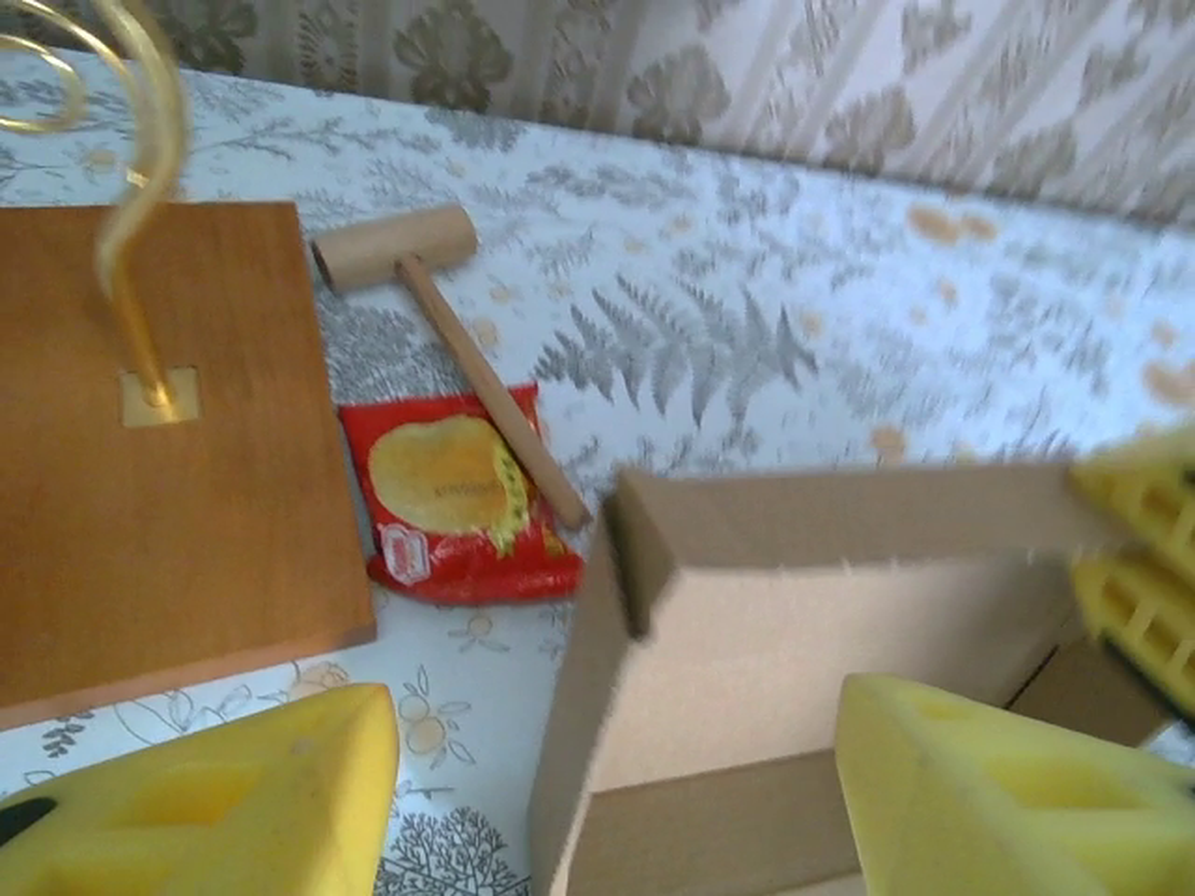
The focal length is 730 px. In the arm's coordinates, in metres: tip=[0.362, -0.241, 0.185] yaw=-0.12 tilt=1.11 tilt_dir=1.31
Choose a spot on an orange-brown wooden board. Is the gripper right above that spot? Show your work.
Orange-brown wooden board: at (176, 555)
Going straight down, the gripper lands at: (473, 869)
Gap right in the image ≈ -0.108 m
Gap up in the image ≈ 0.085 m
Image right, in the arm's axes = (cos(yaw), sin(yaw)) = (cos(-0.12), sin(-0.12)) = (0.993, -0.120)
Image up, in the arm's axes = (-sin(yaw), cos(yaw)) = (0.120, 0.993)
Move = gap right × image right + gap up × image up = -0.108 × (0.993, -0.120) + 0.085 × (0.120, 0.993) = (-0.097, 0.097) m
New position = tip + move = (0.362, -0.241) + (-0.097, 0.097) = (0.265, -0.144) m
Length of the move = √((-0.097)² + 0.097²) = 0.137 m
Lined up (within 0.02 m)? 0.137 ≥ 0.02, so no
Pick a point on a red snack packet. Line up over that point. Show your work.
Red snack packet: at (467, 536)
Going straight down, the gripper lands at: (473, 869)
Gap right in the image ≈ -0.015 m
Gap up in the image ≈ 0.101 m
Image right, in the arm's axes = (cos(yaw), sin(yaw)) = (cos(-0.12), sin(-0.12)) = (0.993, -0.120)
Image up, in the arm's axes = (-sin(yaw), cos(yaw)) = (0.120, 0.993)
Move = gap right × image right + gap up × image up = -0.015 × (0.993, -0.120) + 0.101 × (0.120, 0.993) = (-0.003, 0.102) m
New position = tip + move = (0.362, -0.241) + (-0.003, 0.102) = (0.359, -0.139) m
Length of the move = √((-0.003)² + 0.102²) = 0.102 m
Lined up before the move (within 0.02 m)? 0.102 ≥ 0.02, so no
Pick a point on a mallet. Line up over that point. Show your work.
Mallet: at (413, 243)
Going straight down, the gripper lands at: (473, 869)
Gap right in the image ≈ -0.056 m
Gap up in the image ≈ 0.247 m
Image right, in the arm's axes = (cos(yaw), sin(yaw)) = (cos(-0.12), sin(-0.12)) = (0.993, -0.120)
Image up, in the arm's axes = (-sin(yaw), cos(yaw)) = (0.120, 0.993)
Move = gap right × image right + gap up × image up = -0.056 × (0.993, -0.120) + 0.247 × (0.120, 0.993) = (-0.026, 0.252) m
New position = tip + move = (0.362, -0.241) + (-0.026, 0.252) = (0.336, 0.011) m
Length of the move = √((-0.026)² + 0.252²) = 0.253 m
Lined up before the move (within 0.02 m)? 0.253 ≥ 0.02, so no
